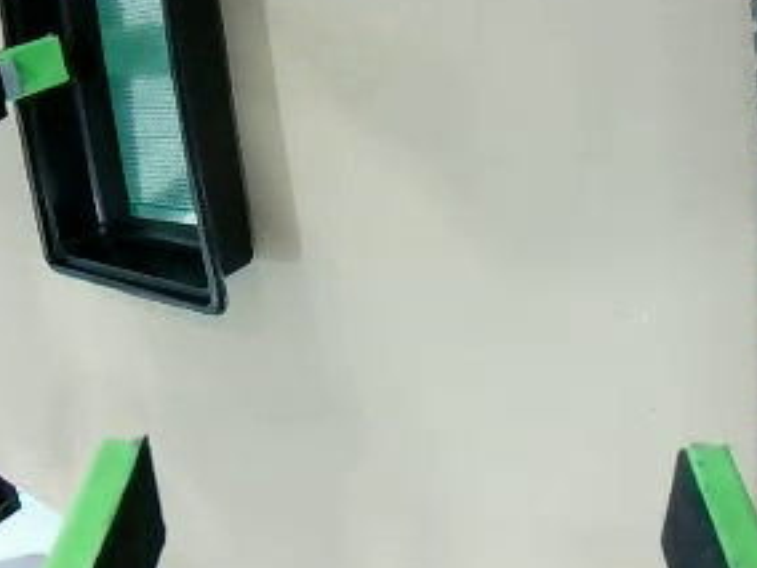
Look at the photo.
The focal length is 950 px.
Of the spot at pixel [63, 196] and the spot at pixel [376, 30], the spot at pixel [63, 196] is higher.
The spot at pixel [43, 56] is 3.2 cm above the table.
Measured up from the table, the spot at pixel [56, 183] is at 2.5 cm.
